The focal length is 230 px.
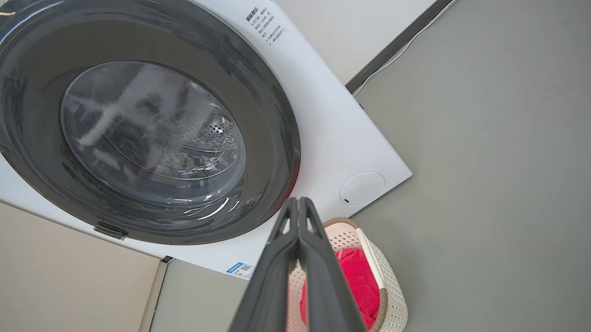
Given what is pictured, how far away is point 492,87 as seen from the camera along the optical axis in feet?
1.853

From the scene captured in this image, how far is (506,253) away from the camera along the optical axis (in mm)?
393

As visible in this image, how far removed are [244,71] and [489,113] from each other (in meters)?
0.585

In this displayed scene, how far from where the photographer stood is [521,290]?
353mm

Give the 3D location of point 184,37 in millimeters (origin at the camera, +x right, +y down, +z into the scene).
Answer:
(-151, -201, 302)

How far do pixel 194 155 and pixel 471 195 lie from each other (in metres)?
0.607

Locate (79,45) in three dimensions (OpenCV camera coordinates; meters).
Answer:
(-0.300, -0.192, 0.296)

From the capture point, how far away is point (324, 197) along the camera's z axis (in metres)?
0.595

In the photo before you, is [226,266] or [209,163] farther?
[226,266]

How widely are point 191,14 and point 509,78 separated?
0.720 m

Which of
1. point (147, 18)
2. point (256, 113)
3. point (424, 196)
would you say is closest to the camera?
point (147, 18)

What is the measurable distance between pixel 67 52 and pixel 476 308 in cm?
75.6

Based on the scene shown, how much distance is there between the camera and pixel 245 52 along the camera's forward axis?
32.1 cm

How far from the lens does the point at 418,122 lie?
0.678 meters

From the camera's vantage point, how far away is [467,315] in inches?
15.15

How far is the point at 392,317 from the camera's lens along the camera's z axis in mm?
356

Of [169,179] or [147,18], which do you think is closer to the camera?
[147,18]

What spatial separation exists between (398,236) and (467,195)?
0.174 metres

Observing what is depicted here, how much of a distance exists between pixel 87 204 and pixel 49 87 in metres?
0.234

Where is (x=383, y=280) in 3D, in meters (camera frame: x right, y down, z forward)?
(0.141, 0.155, 0.366)

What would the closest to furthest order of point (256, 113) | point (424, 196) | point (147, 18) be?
point (147, 18) < point (256, 113) < point (424, 196)

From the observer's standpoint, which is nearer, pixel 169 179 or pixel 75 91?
pixel 75 91

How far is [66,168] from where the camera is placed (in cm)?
41.7
